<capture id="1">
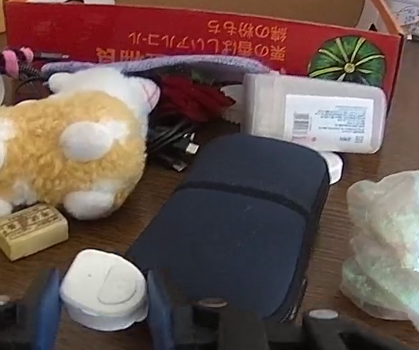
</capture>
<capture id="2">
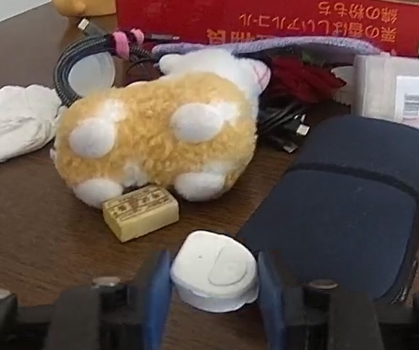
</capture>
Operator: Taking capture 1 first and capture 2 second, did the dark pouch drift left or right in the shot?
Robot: Right
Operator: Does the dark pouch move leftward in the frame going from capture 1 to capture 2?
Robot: No
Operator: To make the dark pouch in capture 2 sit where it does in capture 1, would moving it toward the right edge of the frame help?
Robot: No
